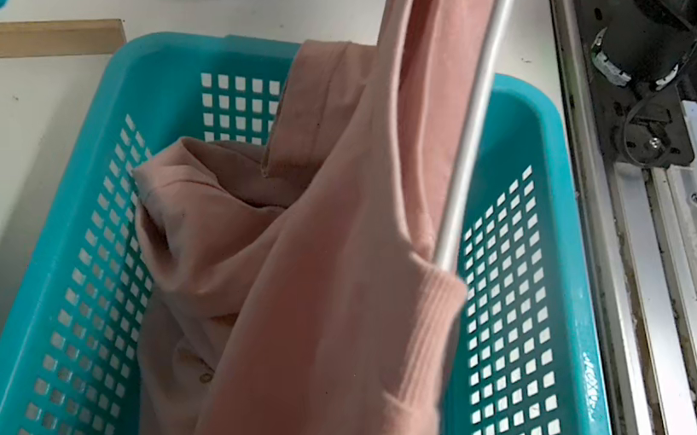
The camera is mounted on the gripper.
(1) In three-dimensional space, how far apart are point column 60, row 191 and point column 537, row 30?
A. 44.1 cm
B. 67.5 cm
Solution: A.
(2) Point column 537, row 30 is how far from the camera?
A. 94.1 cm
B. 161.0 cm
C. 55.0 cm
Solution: C.
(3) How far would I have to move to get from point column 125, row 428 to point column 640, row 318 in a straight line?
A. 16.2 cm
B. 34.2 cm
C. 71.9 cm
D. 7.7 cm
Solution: B.
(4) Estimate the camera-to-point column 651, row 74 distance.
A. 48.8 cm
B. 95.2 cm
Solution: A.
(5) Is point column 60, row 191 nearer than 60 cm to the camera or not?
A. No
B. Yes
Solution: B.
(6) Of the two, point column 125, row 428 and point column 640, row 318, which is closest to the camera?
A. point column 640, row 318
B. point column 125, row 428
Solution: B.
